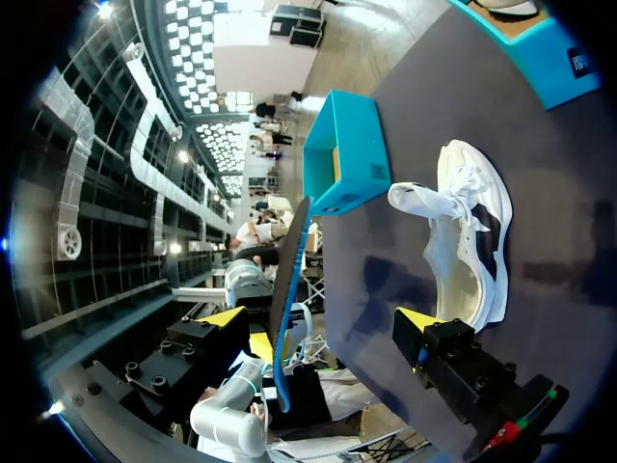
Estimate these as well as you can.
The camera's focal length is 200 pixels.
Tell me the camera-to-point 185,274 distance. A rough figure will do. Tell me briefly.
Estimated at 6.2 meters.
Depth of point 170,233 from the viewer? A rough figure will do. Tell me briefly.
About 5.4 meters.
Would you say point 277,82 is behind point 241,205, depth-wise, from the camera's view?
No.
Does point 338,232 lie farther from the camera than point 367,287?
Yes.
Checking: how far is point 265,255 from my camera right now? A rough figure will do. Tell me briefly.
Approximately 2.7 meters.
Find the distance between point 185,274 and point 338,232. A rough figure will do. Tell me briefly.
~7.5 meters
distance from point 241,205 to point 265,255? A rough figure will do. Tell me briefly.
It's about 4.7 meters.
